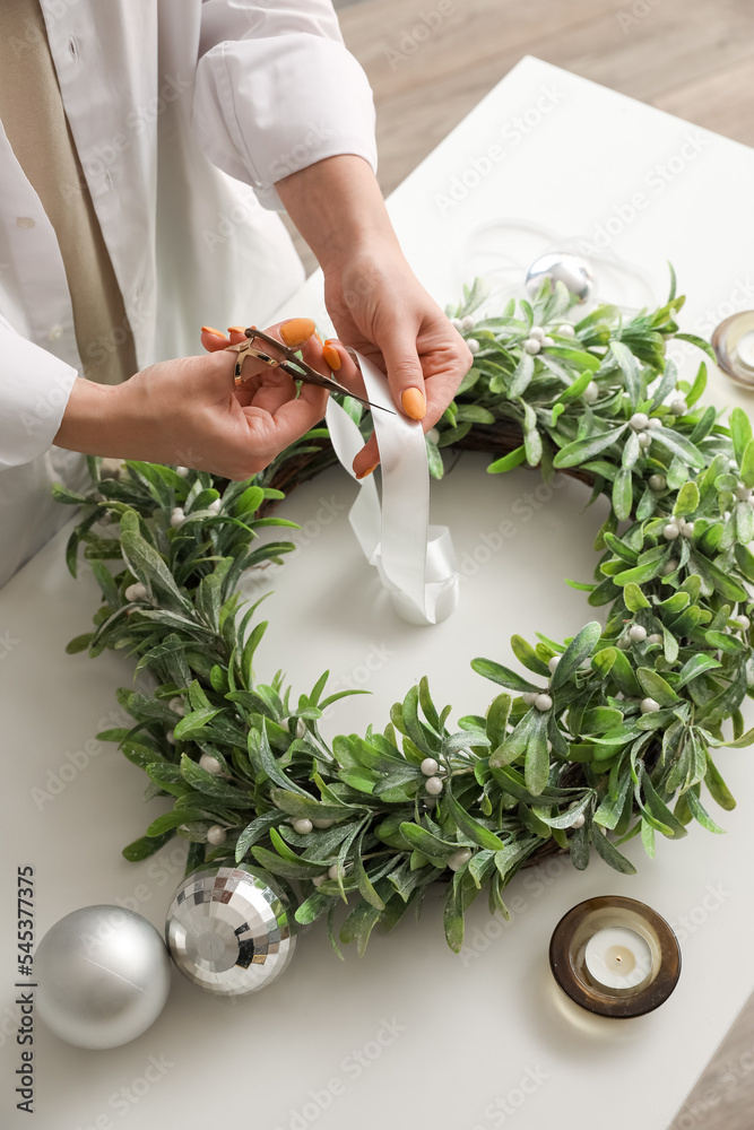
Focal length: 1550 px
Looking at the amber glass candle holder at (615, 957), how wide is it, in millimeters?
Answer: ~74 mm.
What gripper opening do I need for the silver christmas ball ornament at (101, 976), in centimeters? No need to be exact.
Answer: ~8 cm.
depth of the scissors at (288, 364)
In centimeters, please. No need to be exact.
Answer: ~87 cm.
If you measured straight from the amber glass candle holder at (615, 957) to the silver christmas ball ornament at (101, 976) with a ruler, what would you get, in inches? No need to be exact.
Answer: ~11 in.
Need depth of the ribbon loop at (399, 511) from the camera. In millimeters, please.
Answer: ~892 mm.
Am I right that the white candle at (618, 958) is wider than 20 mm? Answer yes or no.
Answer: Yes.
